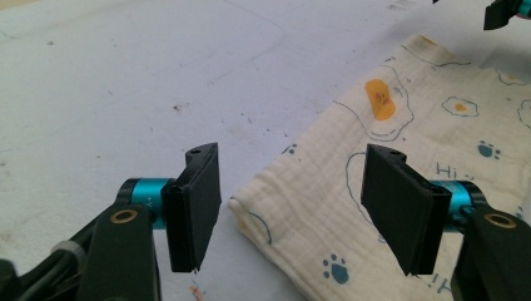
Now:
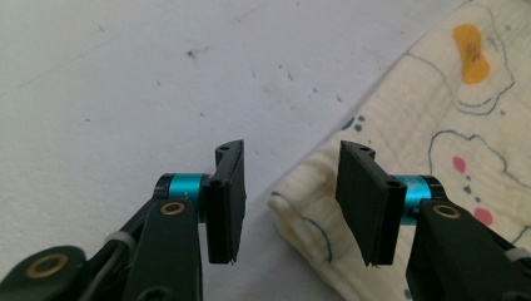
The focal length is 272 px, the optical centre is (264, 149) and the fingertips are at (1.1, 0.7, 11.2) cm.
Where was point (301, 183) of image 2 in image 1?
[249, 189]
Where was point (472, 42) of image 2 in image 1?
[380, 91]
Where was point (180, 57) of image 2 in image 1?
[168, 110]
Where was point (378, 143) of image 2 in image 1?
[306, 161]
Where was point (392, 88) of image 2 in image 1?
[318, 124]
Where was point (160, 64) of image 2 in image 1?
[153, 116]
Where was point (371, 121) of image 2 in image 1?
[301, 146]
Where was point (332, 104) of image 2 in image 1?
[280, 139]
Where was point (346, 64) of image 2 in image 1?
[292, 110]
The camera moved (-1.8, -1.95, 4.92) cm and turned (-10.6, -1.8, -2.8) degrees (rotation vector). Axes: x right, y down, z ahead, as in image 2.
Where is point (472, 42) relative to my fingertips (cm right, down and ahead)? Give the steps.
In image 1: (380, 91)
Lens distortion: small
Corrected for the turn = (380, 91) rotated by (10.6, 1.8, 2.8) degrees = (402, 41)
Disparity in x = 402 − 472 = -70 px
Pixels from centre = 402 − 264 = 138 px
Depth = (focal length × move right − pixels from centre × move ahead) ÷ disparity = (272 × (-1.8) − 138 × 4.92) ÷ (-70) = (-489.6 − 678.96) ÷ (-70) = -1168.56 ÷ (-70) = 16.7 cm
Right of the camera ≈ 13.0 cm
Down from the camera ≈ -6.7 cm
Offset = (right, down, depth) − fingertips = (13.0, -6.7, 16.7) − (1.1, 0.7, 11.2) = (11.9, -7.4, 5.5) cm
Would the fingertips close on that exact spot? no
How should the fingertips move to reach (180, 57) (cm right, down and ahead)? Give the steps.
In image 1: (168, 110)
Lens distortion: small
Corrected for the turn = (168, 110) rotated by (10.6, 1.8, 2.8) degrees = (177, 53)
Disparity in y = 53 − 57 = -4 px, too small to triangulate
Depth by eye ≈ 15.9 cm
Right of the camera = (x − centre x) × depth ÷ focal length = (180 − 264) × 15.9 ÷ 272 = -4.9 cm
Down from the camera = (y − centre y) × depth ÷ focal length = (57 − 149) × 15.9 ÷ 272 = -5.4 cm
Offset = (right, down, depth) − fingertips = (-4.9, -5.4, 15.9) − (1.1, 0.7, 11.2) = (-6.0, -6.1, 4.7) cm
Would the fingertips close on that exact spot? no
